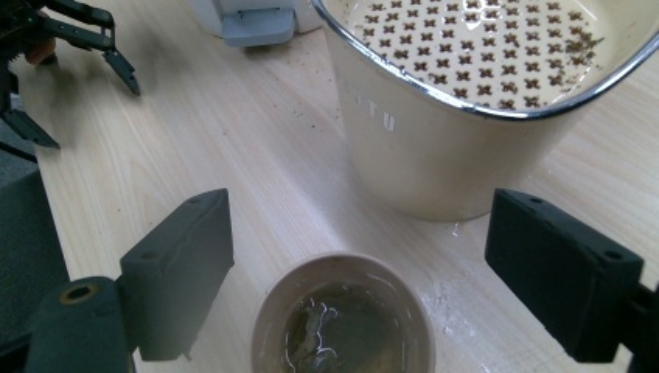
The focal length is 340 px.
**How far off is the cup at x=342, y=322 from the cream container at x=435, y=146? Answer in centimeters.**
10.1 centimeters.

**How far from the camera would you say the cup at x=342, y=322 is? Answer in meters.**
0.176 meters.

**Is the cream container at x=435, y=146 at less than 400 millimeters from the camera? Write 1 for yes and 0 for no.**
1

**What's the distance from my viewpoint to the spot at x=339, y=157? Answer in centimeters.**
27.1 centimeters.

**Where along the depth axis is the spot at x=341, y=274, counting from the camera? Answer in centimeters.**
16.7 centimeters.

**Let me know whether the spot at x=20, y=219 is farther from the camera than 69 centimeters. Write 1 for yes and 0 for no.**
0

